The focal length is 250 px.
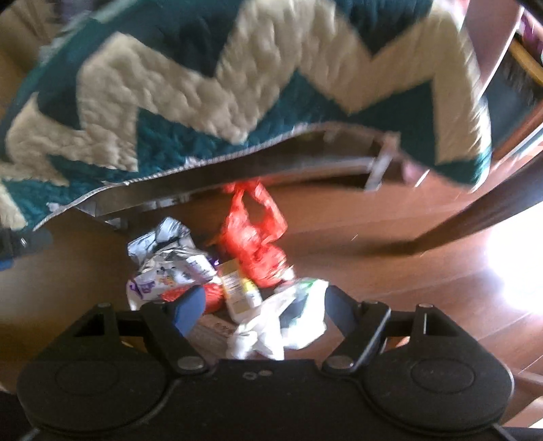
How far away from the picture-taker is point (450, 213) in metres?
0.42

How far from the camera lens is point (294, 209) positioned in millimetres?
482

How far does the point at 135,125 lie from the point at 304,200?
0.34m

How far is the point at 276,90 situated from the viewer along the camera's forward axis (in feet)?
0.68

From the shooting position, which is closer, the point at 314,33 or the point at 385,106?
the point at 314,33

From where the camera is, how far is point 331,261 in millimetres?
447

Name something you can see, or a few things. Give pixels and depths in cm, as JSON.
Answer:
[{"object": "white plastic bag", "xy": [288, 326], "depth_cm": 38.7}]

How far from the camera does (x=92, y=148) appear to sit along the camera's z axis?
0.742 ft

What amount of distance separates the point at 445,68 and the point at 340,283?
0.38 metres

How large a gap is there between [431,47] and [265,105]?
0.17m

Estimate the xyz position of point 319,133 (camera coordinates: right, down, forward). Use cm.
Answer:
(8.9, -15.8, 38.6)

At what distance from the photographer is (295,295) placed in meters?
0.39

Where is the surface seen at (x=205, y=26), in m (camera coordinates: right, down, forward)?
(-0.045, -0.152, 0.139)

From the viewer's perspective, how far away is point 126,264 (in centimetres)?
52.3

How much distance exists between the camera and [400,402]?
0.04m

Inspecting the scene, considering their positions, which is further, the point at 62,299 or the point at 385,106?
the point at 62,299

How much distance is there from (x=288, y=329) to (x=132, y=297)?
311 mm

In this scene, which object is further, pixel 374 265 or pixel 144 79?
pixel 374 265
